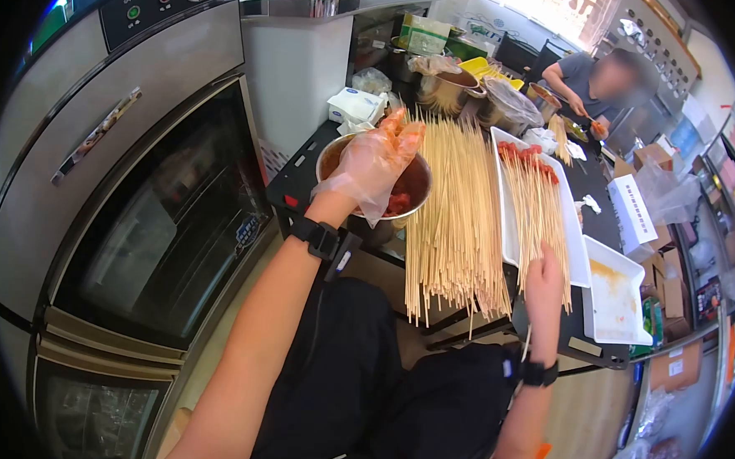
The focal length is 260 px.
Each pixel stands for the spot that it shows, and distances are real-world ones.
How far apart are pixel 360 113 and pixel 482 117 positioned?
0.382 metres

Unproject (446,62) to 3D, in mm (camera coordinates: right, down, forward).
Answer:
(189, -408, 504)

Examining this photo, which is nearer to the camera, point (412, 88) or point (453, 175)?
point (453, 175)

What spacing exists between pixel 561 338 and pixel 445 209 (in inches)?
13.91

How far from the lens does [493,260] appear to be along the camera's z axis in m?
0.390

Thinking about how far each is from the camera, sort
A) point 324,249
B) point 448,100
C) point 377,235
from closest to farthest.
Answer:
point 324,249 → point 377,235 → point 448,100

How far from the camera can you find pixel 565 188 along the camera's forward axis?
19.96 inches

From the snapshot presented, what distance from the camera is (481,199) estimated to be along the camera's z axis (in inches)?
18.18

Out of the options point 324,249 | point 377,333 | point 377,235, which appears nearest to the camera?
point 324,249

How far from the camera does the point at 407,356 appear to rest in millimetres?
685

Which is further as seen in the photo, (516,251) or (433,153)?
(433,153)

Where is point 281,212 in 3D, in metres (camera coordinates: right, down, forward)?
(-0.146, -0.030, 0.421)

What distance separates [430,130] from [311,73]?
29.5cm

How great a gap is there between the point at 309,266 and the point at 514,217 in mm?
419

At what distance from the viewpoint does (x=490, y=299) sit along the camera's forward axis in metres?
0.362

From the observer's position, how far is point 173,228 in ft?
1.444

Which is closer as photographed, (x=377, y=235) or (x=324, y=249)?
(x=324, y=249)

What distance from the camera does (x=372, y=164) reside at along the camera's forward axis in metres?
0.282

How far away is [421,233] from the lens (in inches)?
16.22

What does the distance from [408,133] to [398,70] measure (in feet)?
1.871

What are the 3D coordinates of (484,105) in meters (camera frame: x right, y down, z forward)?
(0.324, -0.348, 0.601)

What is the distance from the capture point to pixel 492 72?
2.764 ft

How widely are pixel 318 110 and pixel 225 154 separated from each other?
320mm
